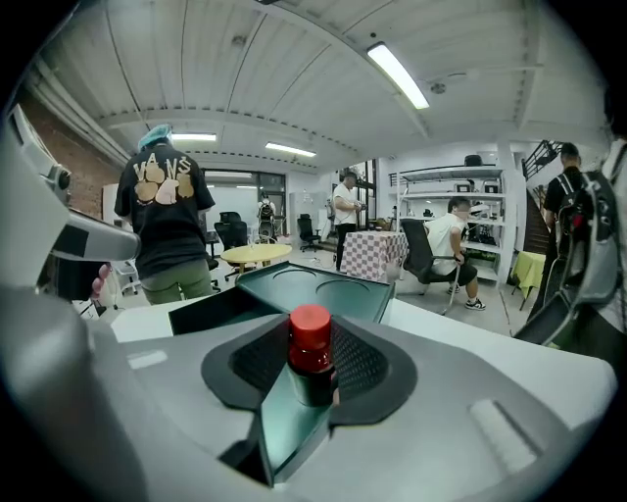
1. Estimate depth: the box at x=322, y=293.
0.7 ft.
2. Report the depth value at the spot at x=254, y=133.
9.0 ft.
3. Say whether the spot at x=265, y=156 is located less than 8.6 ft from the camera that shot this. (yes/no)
No.
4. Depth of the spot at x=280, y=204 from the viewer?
16.6 ft.
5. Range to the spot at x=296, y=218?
15.6 ft.
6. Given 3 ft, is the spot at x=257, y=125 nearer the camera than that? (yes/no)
No.
